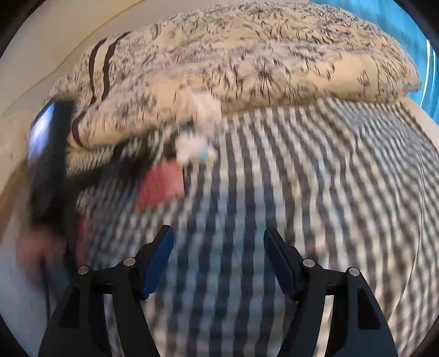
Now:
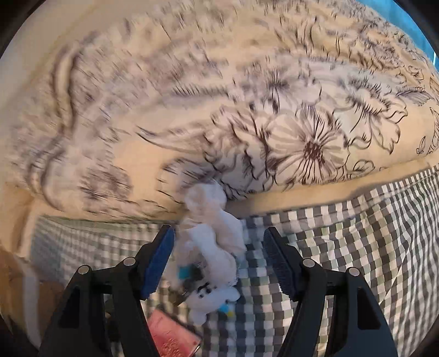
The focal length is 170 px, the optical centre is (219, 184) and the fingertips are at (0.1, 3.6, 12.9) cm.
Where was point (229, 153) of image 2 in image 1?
[216, 78]
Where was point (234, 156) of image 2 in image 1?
[219, 79]
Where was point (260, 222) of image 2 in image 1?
[236, 118]
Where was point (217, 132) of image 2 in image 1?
[211, 69]
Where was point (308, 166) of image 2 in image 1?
[262, 81]
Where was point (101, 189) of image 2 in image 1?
[130, 109]
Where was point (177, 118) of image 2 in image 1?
[190, 66]
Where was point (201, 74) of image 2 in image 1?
[206, 53]
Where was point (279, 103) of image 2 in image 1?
[245, 56]
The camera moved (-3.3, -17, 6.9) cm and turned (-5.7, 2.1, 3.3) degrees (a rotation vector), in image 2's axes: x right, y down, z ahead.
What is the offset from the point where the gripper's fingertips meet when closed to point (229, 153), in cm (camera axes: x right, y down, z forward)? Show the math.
In image 1: (216, 78)
Lens distortion: too large to triangulate
Depth by eye: about 14.9 cm
Right of the camera = (x - centre x) * depth / focal length = (229 - 219) * 14.9 / 170 = 0.9 cm
Down from the camera = (y - centre y) * depth / focal length = (153 - 184) * 14.9 / 170 = -2.7 cm
From the fingertips = (right, down, depth) - fingertips = (0.9, -2.7, 14.9) - (0.1, 3.6, 12.9) = (0.8, -6.3, 2.0) cm
If I closed now, would that point be between the fingertips? no
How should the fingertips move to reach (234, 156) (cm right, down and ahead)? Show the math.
In image 1: (219, 79)
Lens distortion: too large to triangulate
Depth by eye: about 14.9 cm
Right of the camera = (x - centre x) * depth / focal length = (234 - 219) * 14.9 / 170 = 1.3 cm
Down from the camera = (y - centre y) * depth / focal length = (156 - 184) * 14.9 / 170 = -2.5 cm
From the fingertips = (right, down, depth) - fingertips = (1.3, -2.5, 14.9) - (0.1, 3.6, 12.9) = (1.2, -6.1, 2.0) cm
If I closed now, would that point be between the fingertips? no
